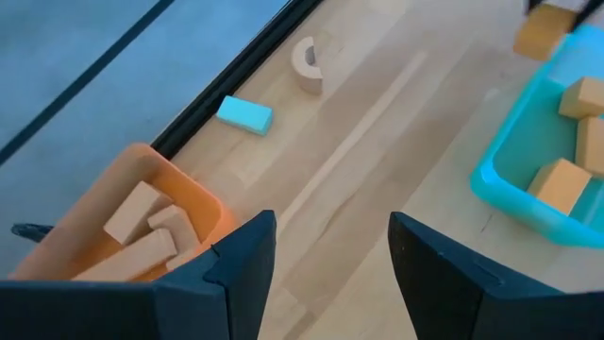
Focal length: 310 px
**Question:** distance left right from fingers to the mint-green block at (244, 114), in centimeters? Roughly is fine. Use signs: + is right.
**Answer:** -8

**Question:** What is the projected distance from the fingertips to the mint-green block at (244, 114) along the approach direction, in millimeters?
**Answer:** 259

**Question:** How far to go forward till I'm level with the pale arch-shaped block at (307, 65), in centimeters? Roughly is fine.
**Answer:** 28

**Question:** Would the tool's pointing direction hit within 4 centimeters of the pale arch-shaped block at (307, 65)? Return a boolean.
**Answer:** false

